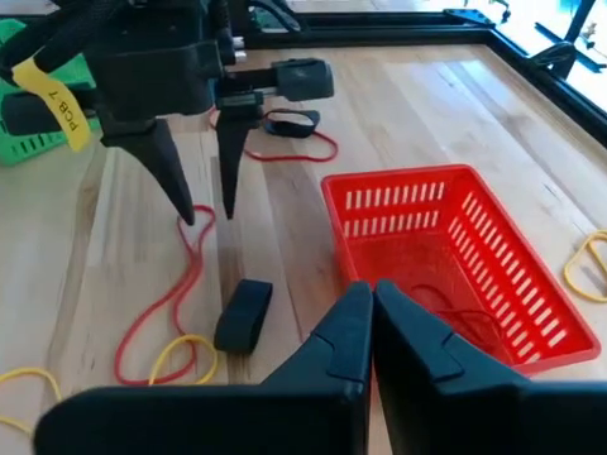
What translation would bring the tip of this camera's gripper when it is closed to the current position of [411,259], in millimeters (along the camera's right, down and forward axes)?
(60, 4, 189)

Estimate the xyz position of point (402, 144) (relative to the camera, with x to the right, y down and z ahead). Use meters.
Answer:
(0.099, -0.082, 0.403)

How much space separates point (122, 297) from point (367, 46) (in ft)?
1.522

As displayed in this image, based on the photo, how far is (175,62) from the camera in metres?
0.181

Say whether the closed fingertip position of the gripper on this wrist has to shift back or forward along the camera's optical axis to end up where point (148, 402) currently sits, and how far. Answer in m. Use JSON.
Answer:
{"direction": "back", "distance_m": 0.073}

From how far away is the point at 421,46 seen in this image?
1.889 feet

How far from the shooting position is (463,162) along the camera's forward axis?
15.21 inches

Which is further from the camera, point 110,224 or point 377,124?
point 377,124

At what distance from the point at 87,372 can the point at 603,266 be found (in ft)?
1.181

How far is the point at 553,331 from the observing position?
21.4cm

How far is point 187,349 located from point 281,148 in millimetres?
210

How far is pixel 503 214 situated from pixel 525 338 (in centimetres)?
7.7

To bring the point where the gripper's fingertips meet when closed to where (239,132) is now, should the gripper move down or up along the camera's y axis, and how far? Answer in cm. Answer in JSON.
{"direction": "up", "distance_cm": 7.7}

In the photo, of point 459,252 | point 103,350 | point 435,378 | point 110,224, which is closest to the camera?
point 435,378

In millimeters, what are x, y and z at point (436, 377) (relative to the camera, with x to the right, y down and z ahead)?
(19, 21, 57)

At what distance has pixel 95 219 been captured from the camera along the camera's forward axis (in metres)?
0.321

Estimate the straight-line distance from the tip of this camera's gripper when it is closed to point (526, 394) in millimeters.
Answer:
74

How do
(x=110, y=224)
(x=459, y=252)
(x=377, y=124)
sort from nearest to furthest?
(x=459, y=252)
(x=110, y=224)
(x=377, y=124)

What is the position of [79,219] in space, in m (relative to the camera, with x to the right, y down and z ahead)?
(-0.167, -0.006, 0.321)

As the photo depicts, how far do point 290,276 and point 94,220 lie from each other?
0.156m

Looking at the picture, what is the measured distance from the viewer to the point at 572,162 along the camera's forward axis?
1.285ft

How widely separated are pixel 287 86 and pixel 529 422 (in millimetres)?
227

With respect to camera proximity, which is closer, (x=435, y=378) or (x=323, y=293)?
(x=435, y=378)

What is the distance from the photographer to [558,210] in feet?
1.122

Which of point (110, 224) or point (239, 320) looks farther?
point (110, 224)

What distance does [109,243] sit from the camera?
30.4cm

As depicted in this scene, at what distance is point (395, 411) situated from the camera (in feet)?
0.252
